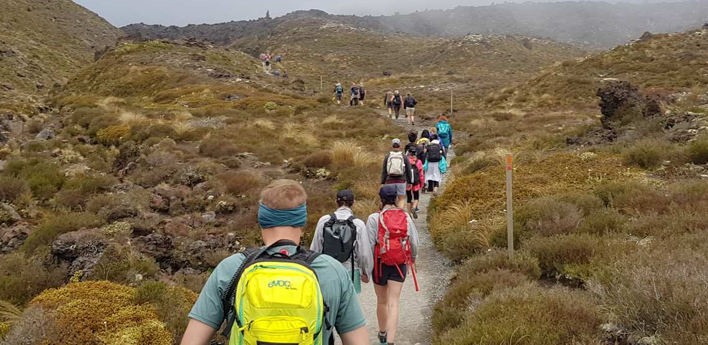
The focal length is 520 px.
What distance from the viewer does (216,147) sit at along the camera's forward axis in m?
19.2

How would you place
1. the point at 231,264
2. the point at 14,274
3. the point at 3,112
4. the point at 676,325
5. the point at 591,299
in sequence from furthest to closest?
the point at 3,112, the point at 14,274, the point at 591,299, the point at 676,325, the point at 231,264

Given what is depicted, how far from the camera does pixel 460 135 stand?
87.4 feet

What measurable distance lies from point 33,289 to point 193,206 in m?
4.93

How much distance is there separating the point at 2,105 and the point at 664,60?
147 feet

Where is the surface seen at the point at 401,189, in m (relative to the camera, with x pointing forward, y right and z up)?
(9.42, 0.86, -0.29)

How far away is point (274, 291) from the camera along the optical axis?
7.76 ft

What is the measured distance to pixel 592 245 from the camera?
7.62m

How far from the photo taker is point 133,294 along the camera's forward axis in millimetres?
7255

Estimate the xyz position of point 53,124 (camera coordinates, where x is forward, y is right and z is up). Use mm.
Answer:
(25880, -14456, 2418)

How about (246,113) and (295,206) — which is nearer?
(295,206)

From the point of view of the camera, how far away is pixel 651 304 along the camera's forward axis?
16.9ft

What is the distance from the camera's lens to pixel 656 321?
5.06m

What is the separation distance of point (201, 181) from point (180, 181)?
1.90ft

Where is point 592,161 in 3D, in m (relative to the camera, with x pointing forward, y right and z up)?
(14.02, 6.51, 0.31)

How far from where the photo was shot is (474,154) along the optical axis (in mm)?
19206

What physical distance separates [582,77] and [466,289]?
36.5m

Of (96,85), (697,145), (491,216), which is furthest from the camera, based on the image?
(96,85)

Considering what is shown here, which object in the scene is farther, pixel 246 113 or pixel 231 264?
pixel 246 113

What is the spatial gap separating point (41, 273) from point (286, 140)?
44.9 ft

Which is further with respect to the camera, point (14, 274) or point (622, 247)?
point (14, 274)

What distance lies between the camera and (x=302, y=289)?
2386 mm

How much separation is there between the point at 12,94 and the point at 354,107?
92.8 ft
